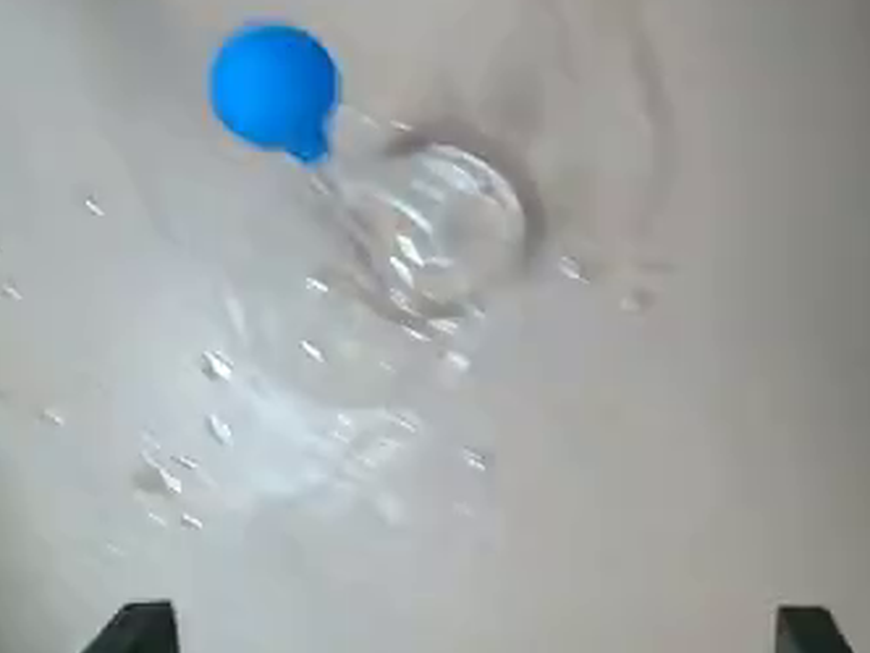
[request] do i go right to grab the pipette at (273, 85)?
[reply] No.
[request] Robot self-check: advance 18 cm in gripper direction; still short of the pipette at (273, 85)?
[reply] No.
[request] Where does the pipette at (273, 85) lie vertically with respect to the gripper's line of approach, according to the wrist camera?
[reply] Roughly 8.7 cm up.
